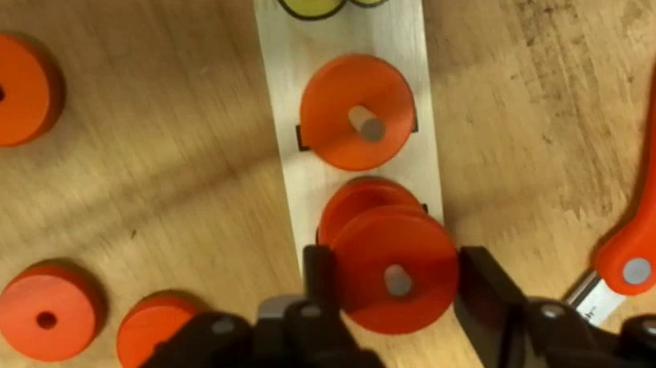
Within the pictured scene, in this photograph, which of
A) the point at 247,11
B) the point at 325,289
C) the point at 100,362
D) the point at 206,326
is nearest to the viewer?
the point at 206,326

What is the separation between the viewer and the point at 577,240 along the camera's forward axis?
231mm

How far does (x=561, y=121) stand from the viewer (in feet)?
0.719

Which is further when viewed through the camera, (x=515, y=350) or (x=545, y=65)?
(x=545, y=65)

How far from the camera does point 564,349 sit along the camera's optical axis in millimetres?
109

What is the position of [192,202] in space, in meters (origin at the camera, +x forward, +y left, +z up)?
(0.213, 0.050, -0.007)

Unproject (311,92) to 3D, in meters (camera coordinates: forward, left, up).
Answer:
(0.197, 0.006, 0.030)

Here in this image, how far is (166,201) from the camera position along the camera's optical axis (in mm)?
212

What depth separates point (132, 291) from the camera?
0.219 metres

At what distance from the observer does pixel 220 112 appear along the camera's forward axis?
0.206 m

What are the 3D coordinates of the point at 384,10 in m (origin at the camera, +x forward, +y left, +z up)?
(0.202, -0.019, 0.058)

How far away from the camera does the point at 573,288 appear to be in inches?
9.28

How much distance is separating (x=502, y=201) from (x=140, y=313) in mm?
140

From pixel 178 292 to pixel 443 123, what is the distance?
0.383 ft

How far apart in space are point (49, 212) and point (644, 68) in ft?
0.718

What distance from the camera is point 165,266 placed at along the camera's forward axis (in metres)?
0.217

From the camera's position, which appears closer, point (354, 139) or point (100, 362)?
point (354, 139)

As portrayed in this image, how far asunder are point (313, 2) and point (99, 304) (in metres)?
0.133

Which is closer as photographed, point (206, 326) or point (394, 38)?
point (206, 326)

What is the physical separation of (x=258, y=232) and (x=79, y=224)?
66 millimetres

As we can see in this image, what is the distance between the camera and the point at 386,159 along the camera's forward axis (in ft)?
0.674

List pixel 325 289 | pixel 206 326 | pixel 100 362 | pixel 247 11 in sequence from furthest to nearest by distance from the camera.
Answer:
1. pixel 100 362
2. pixel 247 11
3. pixel 325 289
4. pixel 206 326

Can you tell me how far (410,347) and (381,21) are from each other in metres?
0.126
